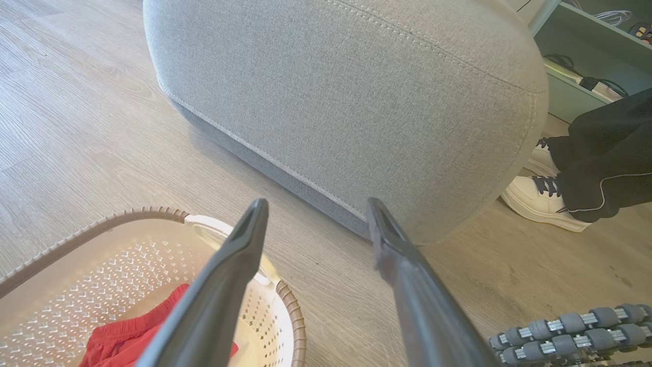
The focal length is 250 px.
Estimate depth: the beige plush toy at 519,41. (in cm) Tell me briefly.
No beige plush toy in view, so I can't say.
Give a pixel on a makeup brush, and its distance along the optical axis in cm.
The camera can't see the makeup brush from here.
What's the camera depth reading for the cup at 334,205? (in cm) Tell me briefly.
No cup in view, so I can't say.
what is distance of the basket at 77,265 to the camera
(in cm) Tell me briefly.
Somewhere near 22.2 cm.
